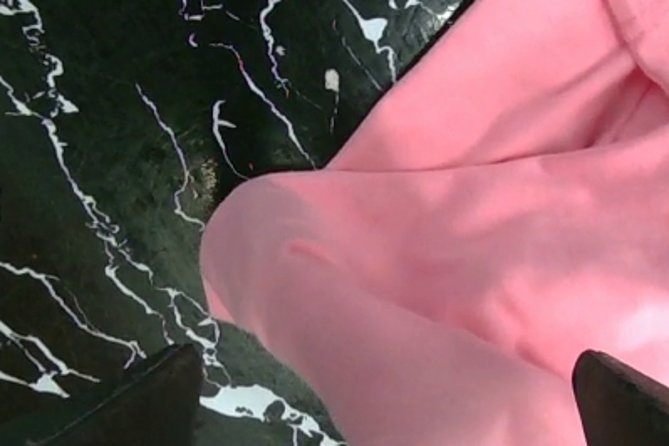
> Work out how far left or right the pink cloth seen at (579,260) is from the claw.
Right: 0.055 metres
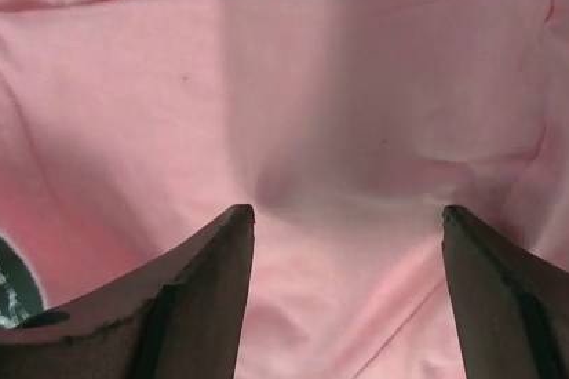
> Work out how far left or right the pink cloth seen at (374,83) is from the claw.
Right: 0.008 metres
